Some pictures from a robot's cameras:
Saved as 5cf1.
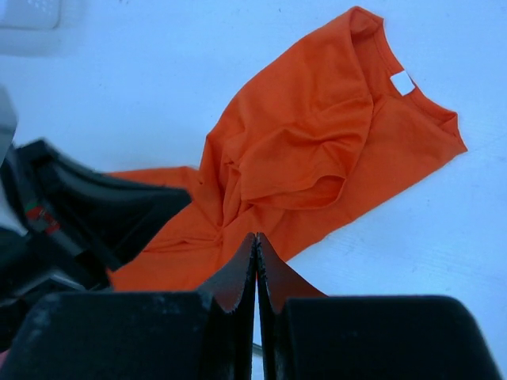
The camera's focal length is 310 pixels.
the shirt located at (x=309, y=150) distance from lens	14.6 inches
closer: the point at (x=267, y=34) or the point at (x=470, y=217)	the point at (x=470, y=217)
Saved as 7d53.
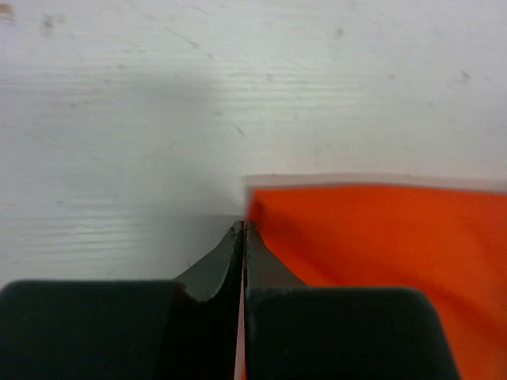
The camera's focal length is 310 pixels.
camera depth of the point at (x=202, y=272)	3.5 inches
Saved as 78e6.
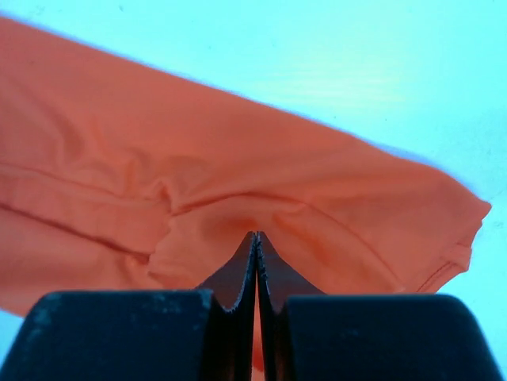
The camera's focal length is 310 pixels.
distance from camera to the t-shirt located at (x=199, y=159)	8.9 inches
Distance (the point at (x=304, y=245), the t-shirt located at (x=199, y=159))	3.9 inches
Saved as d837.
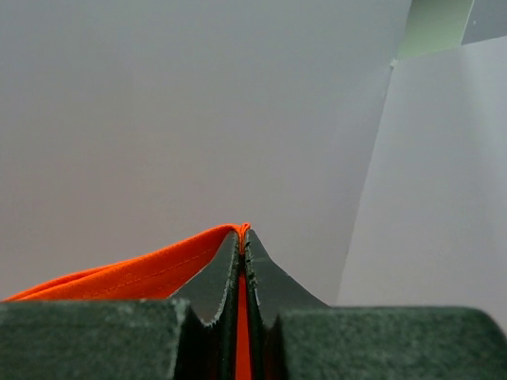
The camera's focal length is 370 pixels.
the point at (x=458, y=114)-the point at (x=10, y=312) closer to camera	the point at (x=10, y=312)
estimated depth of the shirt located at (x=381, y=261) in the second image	6.7 inches
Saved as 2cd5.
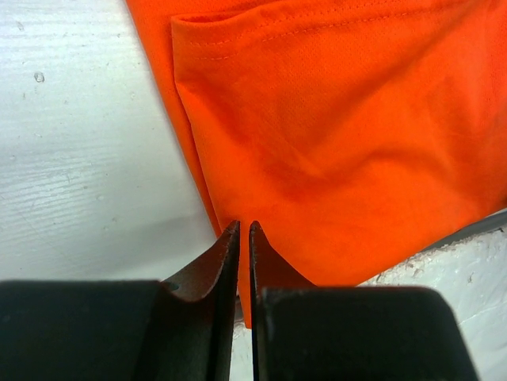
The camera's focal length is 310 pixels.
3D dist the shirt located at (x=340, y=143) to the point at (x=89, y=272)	6.4 inches
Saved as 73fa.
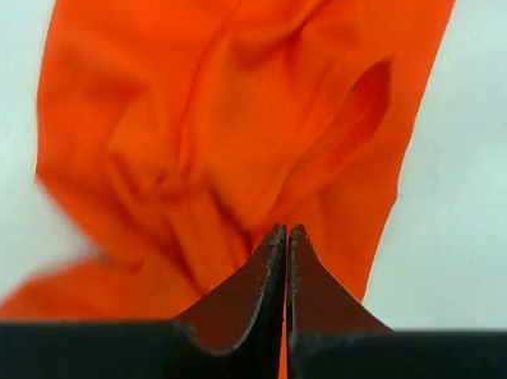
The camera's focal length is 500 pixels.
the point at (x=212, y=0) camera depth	10.9 inches
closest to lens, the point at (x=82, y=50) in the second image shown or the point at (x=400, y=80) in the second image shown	the point at (x=82, y=50) in the second image shown
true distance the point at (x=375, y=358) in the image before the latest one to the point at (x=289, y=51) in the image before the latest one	6.2 inches
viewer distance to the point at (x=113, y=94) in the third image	8.8 inches
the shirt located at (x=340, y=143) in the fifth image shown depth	7.3 inches
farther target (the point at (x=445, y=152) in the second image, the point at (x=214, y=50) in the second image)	the point at (x=445, y=152) in the second image
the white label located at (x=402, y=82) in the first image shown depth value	13.5 inches
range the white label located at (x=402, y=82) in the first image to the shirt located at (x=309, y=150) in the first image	4.9 inches
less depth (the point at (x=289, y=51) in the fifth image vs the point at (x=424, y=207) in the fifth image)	the point at (x=289, y=51) in the fifth image
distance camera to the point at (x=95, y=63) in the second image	4.8 inches
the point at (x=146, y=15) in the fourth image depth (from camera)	21.9 inches
